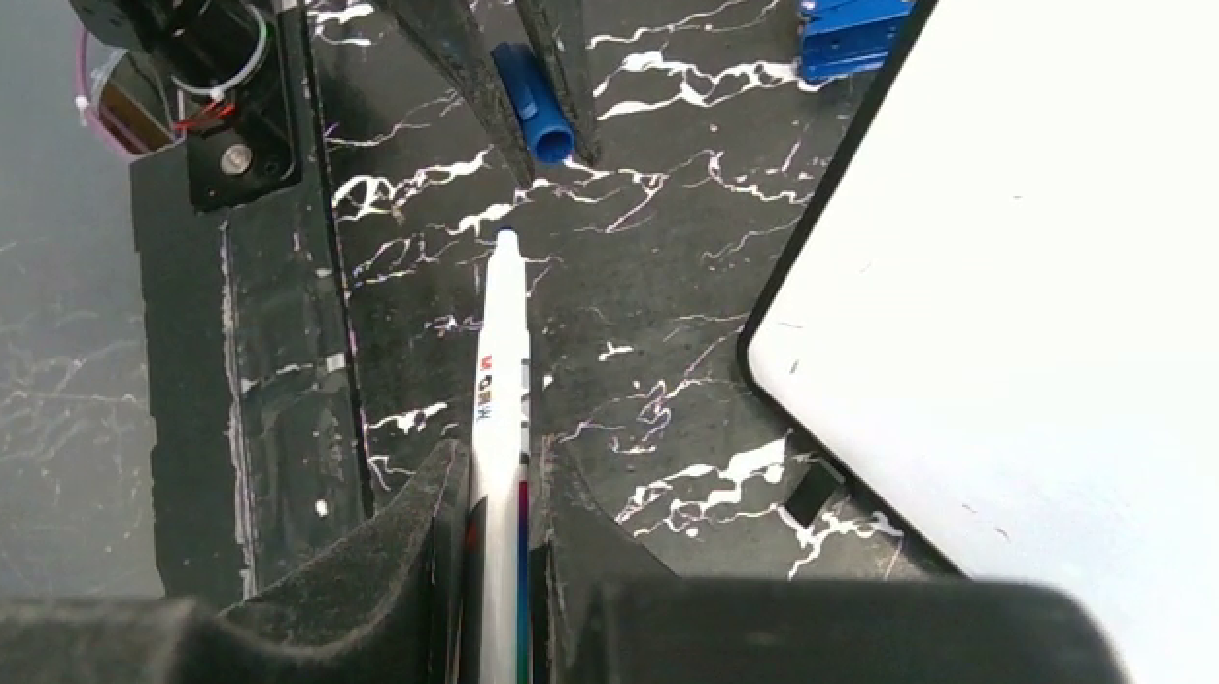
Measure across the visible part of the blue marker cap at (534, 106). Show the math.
Actual size ≈ 3.3 cm
Edge pixels: (505, 44), (560, 162)
Apparent size = √((560 − 505)² + (162 − 44)²) = 130 px
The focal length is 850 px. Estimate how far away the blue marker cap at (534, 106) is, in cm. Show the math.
Distance = focal length × actual size ÷ apparent size = 850 × 3.3 ÷ 130 = 21.6 cm
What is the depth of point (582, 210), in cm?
42.7
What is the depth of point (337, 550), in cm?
9.1
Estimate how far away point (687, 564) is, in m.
0.363
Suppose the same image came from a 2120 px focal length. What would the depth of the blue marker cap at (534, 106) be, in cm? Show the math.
Distance = focal length × actual size ÷ apparent size = 2120 × 3.3 ÷ 130 = 53.8 cm
